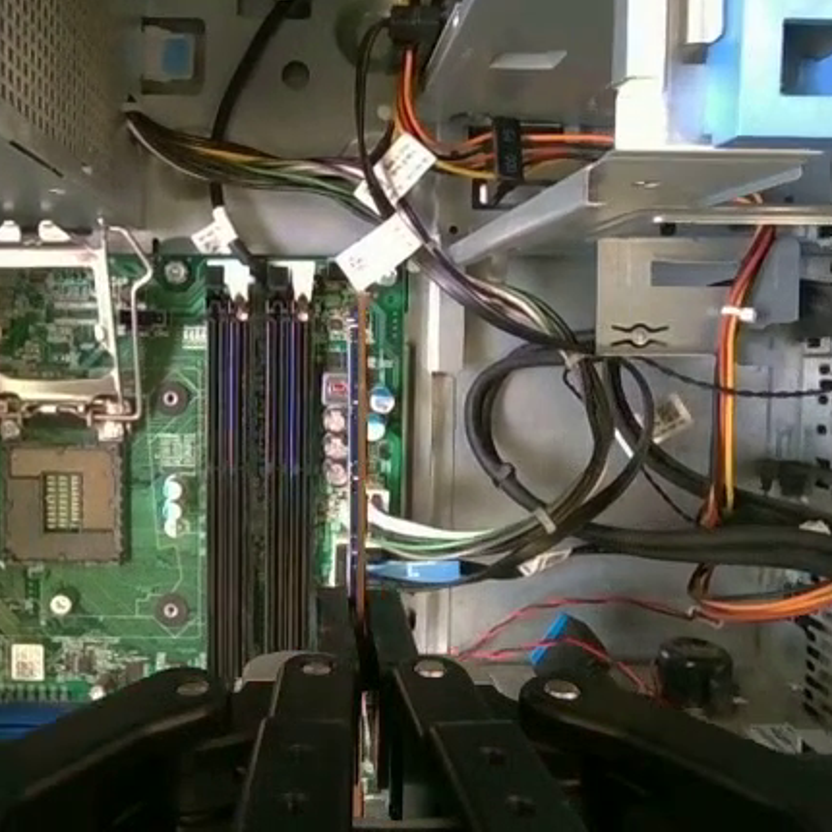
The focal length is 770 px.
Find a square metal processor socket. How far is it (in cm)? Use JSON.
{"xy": [60, 488], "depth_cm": 26.6}
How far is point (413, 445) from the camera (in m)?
0.277
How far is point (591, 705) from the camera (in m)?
0.101
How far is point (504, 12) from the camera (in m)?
0.174
